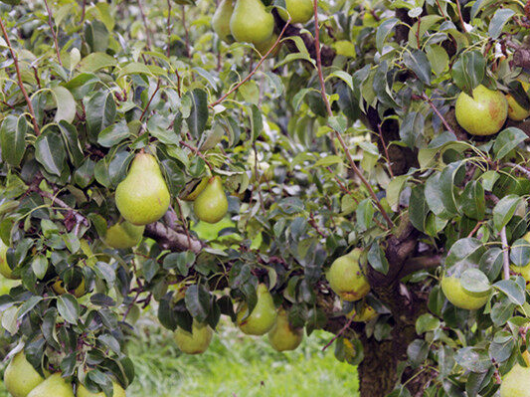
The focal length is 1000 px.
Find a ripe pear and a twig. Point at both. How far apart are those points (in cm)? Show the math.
Ripe pear: pixel (142, 192), depth ≈ 128.3 cm
Twig: pixel (254, 70), depth ≈ 140.4 cm
Offset across the image ≈ 21.7 cm
Depth offset = 140.4 - 128.3 = 12.1 cm
Total distance = √(offset across the image² + depth offset²) = √(21.7² + 12.1²) = 24.8 cm
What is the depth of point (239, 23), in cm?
146.0
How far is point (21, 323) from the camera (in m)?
1.307
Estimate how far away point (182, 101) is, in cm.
127.7
